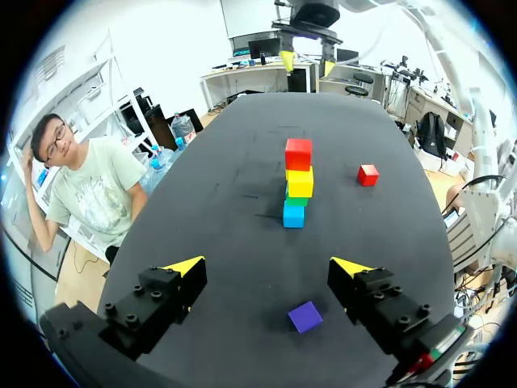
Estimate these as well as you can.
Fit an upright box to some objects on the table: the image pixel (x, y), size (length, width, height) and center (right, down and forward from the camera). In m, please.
- blue cube: [293, 216]; [0.030, 0.025, 0.034]; [0.053, 0.035, 0.250] m

